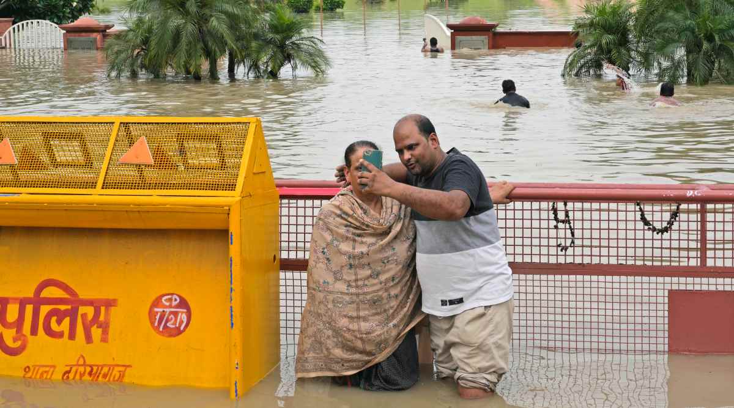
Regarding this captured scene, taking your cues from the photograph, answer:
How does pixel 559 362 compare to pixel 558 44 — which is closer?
pixel 559 362

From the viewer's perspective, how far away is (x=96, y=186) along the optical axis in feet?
14.8

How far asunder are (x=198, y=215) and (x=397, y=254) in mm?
1017

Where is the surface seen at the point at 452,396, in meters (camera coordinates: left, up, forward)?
(-0.43, -0.97, 4.56)

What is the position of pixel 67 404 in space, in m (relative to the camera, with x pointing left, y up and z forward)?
(1.50, -1.00, 4.51)

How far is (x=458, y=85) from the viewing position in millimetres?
23953

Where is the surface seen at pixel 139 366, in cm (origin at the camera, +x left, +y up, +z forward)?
(119, -85, 473)

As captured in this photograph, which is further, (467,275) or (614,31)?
(614,31)

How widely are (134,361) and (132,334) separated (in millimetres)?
142

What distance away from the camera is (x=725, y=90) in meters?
21.9

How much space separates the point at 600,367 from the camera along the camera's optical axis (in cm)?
492

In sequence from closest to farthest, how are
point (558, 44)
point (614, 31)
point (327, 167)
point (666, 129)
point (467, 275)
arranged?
point (467, 275), point (327, 167), point (666, 129), point (614, 31), point (558, 44)

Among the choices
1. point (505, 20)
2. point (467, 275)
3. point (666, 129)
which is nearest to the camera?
point (467, 275)

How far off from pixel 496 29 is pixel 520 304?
38.5 metres

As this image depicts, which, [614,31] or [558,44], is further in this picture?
[558,44]

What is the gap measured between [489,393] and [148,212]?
1.92 m

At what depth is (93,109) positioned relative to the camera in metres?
20.1

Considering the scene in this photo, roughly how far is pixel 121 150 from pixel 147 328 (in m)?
0.94

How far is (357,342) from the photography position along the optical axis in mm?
4578

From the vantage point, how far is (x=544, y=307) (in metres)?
5.67

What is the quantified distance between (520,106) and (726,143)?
5.11m

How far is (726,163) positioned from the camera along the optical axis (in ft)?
43.0

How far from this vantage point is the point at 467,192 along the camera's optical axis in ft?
13.9
